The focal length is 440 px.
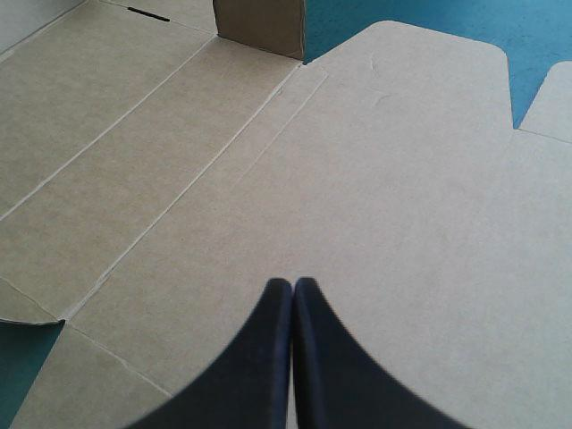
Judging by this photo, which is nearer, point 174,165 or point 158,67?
point 174,165

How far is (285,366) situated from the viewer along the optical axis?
0.273 ft

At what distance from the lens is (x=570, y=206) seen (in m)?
0.29

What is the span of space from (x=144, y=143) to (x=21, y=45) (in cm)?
20.7

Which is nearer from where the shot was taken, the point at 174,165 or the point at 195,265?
the point at 195,265

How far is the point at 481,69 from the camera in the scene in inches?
14.92

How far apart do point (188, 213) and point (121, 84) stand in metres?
0.16

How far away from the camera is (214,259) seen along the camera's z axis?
0.28 metres

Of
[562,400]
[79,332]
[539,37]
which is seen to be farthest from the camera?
[539,37]

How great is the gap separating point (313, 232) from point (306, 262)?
2.2cm

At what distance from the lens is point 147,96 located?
38.3 cm

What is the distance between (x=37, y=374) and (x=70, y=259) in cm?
7.1

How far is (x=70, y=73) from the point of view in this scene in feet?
1.34

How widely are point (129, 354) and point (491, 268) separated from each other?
21.5cm

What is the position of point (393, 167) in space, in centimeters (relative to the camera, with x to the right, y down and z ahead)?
(7.8, -1.9, 31.8)

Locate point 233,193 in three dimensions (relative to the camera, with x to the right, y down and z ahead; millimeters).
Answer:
(-36, 0, 312)

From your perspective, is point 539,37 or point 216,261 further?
point 539,37

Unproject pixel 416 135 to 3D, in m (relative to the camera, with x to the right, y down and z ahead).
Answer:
(0.099, -0.044, 0.336)

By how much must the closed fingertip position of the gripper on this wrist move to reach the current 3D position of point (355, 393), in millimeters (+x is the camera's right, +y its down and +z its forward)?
(9, -1, -54)

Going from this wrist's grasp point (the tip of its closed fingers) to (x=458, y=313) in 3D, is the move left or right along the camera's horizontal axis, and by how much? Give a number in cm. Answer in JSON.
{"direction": "right", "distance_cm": 9.7}

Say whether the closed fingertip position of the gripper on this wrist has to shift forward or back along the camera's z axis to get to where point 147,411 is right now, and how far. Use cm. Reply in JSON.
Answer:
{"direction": "forward", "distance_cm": 10.6}

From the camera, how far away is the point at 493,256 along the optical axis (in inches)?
10.66

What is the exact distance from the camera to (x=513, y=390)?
22.5 cm

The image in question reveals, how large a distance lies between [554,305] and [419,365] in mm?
87

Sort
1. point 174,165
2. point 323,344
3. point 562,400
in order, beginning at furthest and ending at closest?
point 174,165
point 562,400
point 323,344

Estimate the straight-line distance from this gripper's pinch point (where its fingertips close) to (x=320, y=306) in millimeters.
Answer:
24

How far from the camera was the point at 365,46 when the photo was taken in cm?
40.8
